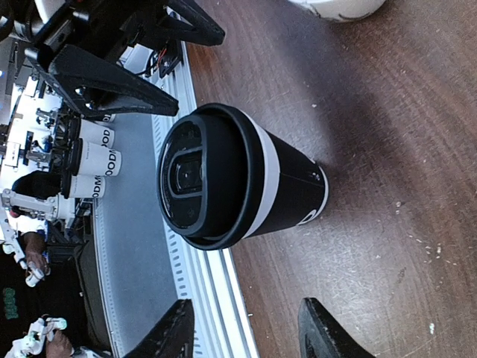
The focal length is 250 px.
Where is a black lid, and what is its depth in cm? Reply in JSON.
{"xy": [203, 168], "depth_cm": 11.7}
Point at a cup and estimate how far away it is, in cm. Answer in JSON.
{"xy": [234, 184], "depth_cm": 12.3}
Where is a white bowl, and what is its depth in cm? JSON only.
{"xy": [333, 10], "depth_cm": 17.2}
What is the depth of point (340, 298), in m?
0.188
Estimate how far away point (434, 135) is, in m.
0.153
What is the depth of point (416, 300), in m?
0.145
